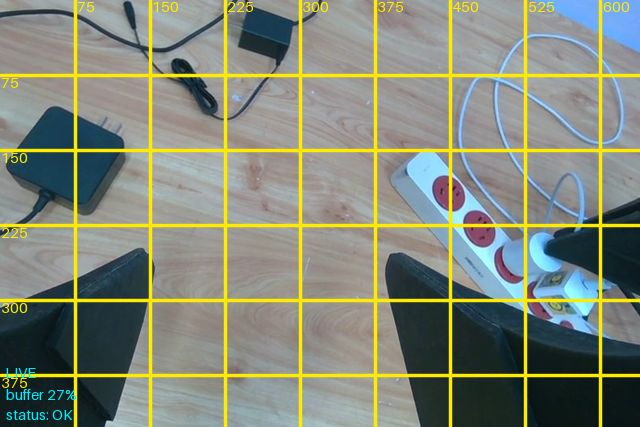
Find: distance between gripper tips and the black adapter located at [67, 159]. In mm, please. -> 213
